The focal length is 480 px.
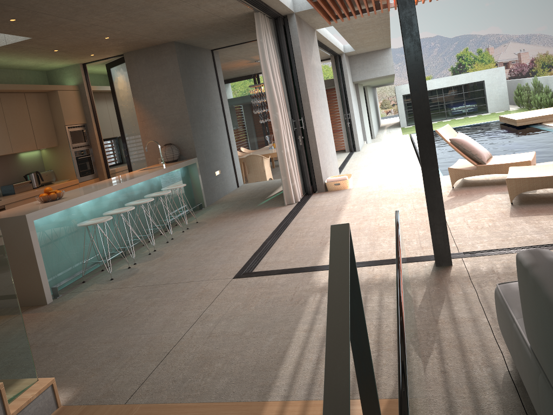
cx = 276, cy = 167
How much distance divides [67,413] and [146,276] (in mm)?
2339

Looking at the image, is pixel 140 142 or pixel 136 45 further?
pixel 140 142

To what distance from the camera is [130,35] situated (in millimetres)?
7174

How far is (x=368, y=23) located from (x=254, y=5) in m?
4.47

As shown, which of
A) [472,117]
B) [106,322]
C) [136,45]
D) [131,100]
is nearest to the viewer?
[106,322]

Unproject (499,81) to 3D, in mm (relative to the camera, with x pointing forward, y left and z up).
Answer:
(30327, -14156, 5433)

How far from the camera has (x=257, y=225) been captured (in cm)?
635

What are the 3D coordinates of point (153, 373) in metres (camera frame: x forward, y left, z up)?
(2.91, 0.75, -1.26)

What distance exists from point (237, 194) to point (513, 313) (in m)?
7.41

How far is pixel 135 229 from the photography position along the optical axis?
6573 millimetres

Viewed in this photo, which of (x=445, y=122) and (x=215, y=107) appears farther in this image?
(x=445, y=122)

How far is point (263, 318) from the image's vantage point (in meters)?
3.41

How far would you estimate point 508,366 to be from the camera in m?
2.34

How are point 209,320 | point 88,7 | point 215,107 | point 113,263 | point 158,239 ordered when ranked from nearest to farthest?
1. point 209,320
2. point 88,7
3. point 113,263
4. point 158,239
5. point 215,107

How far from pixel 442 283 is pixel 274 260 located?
1803 mm

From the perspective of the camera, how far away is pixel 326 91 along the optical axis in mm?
20321

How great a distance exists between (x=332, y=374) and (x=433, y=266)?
275cm

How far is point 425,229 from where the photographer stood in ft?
16.0

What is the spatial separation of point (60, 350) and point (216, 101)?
6.86 m

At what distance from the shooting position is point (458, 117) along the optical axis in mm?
31334

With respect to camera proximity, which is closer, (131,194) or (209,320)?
(209,320)

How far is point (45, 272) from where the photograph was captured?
465 cm

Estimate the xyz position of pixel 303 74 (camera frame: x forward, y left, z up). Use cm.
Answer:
(781, -44, 151)
